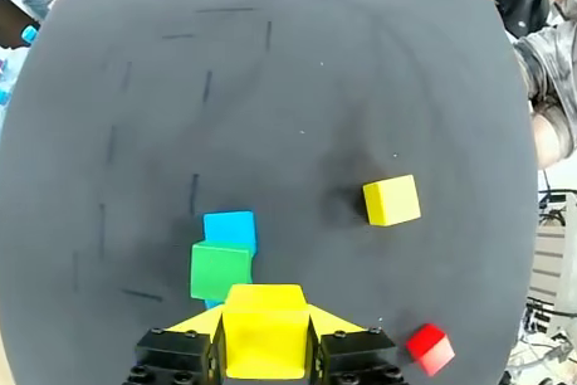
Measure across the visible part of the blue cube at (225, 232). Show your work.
True size ≈ 3.2 cm
Edge pixels: (205, 232), (254, 232)
Size in pixels = 254 − 205 = 49 px
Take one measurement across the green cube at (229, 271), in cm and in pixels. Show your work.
True size ≈ 3.3 cm
Edge pixels: (191, 268), (250, 274)
Size in pixels = √((250 − 191)² + (274 − 268)²) = 59 px
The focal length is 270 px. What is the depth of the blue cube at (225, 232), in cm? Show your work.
Distance from the camera = focal length × true size ÷ size in pixels = 270 × 3.2 ÷ 49 = 17.6 cm
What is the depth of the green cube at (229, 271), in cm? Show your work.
Distance from the camera = focal length × true size ÷ size in pixels = 270 × 3.3 ÷ 59 = 15.1 cm
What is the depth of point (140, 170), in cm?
19.9
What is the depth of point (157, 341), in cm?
7.4
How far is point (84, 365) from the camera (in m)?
0.194
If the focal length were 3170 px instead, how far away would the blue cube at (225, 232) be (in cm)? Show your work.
Distance from the camera = focal length × true size ÷ size in pixels = 3170 × 3.2 ÷ 49 = 207.0 cm
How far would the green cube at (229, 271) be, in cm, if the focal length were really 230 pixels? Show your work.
Distance from the camera = focal length × true size ÷ size in pixels = 230 × 3.3 ÷ 59 = 12.9 cm
